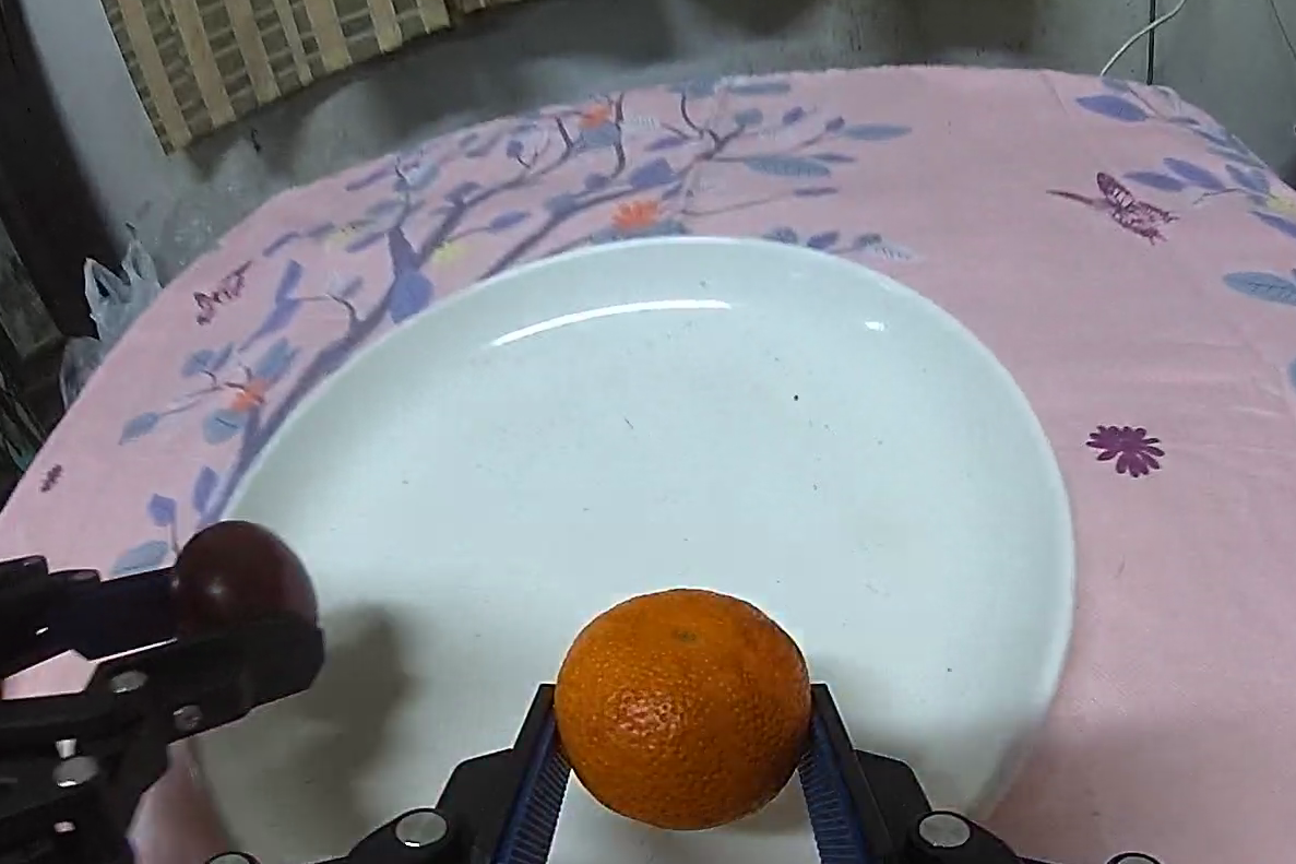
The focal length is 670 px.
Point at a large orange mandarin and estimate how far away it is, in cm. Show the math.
Location: (684, 688)
Endpoints: (556, 708), (809, 708)
Size in pixels = 809 − 556 = 253 px
True size ≈ 4.0 cm
Depth = focal length × true size / size in pixels = 670 × 4.0 / 253 = 10.6 cm
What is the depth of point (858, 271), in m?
0.211
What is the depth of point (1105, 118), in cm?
33.4
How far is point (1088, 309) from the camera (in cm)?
22.5
